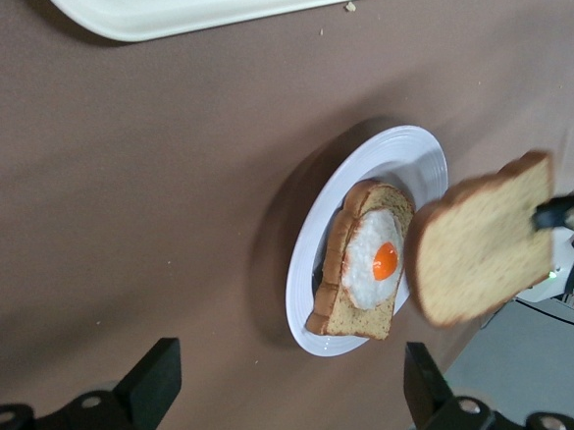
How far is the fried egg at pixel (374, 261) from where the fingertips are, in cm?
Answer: 17.0
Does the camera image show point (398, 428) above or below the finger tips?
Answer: below
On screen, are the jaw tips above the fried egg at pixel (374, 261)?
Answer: no
